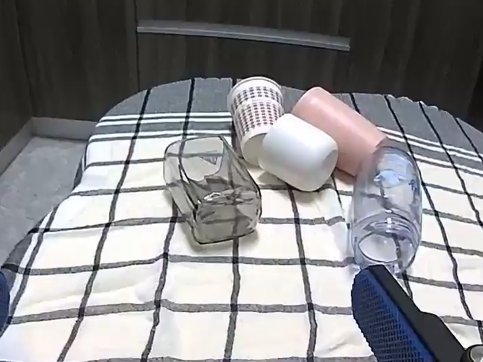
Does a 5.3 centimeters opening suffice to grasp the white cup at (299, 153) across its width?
no

